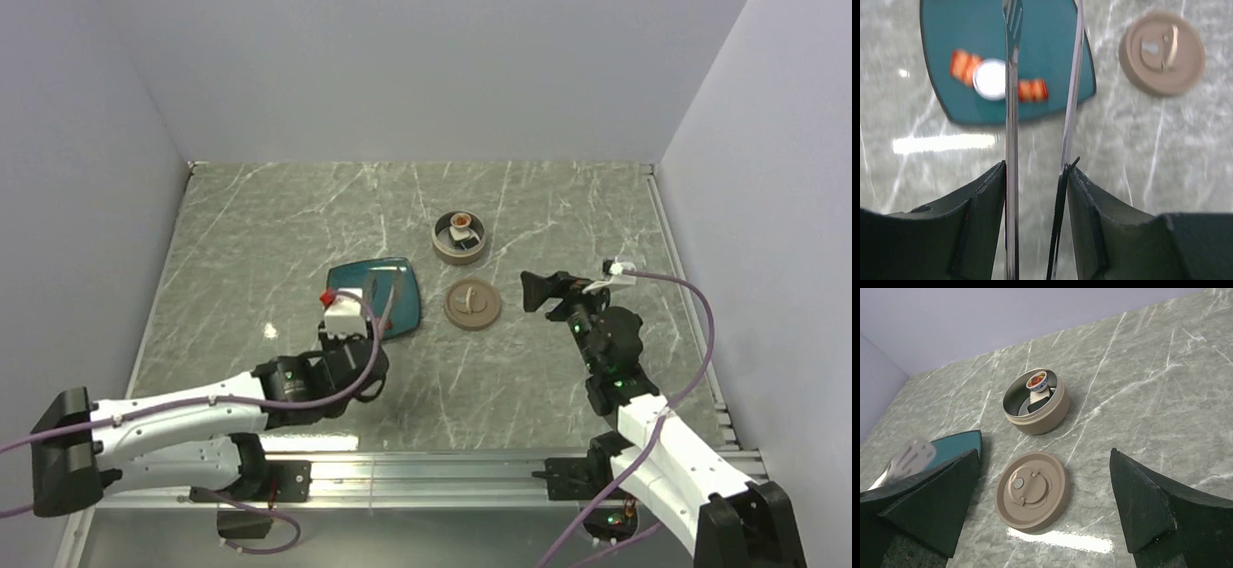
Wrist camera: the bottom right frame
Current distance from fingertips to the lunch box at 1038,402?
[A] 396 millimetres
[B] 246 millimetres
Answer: B
